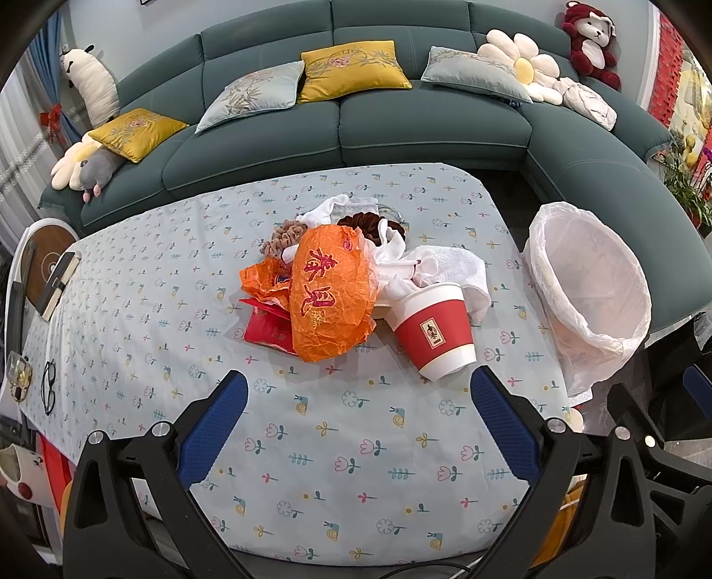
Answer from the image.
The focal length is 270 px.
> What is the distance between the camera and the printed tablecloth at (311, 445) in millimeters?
Looking through the camera, the printed tablecloth at (311, 445) is about 232 millimetres away.
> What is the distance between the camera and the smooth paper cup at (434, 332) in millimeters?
Looking through the camera, the smooth paper cup at (434, 332) is about 247 millimetres away.
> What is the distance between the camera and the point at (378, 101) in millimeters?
Looking through the camera, the point at (378, 101) is about 776 millimetres away.
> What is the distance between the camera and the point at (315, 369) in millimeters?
Looking through the camera, the point at (315, 369) is about 277 millimetres away.
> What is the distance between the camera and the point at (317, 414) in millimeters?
Looking through the camera, the point at (317, 414) is about 250 millimetres away.
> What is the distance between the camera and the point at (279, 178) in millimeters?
Looking through the camera, the point at (279, 178) is about 488 millimetres away.
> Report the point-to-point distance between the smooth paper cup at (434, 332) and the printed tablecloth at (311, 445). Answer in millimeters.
The Euclidean distance from the smooth paper cup at (434, 332) to the printed tablecloth at (311, 445) measures 161 millimetres.
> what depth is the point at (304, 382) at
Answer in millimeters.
The depth at the point at (304, 382) is 270 millimetres.
